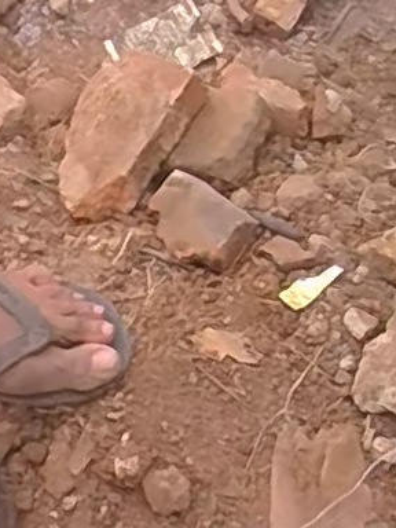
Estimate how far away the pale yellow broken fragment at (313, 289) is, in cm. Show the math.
Opposite edges: (286, 305), (338, 265)
Actual size ~ 5.2 cm
Size in pixels = sqrt((338 - 286)**2 + (305 - 265)**2) = 66 px
Focal length ~ 800 px
Depth = focal length * actual size / size in pixels = 800 * 5.2 / 66 = 63.0 cm
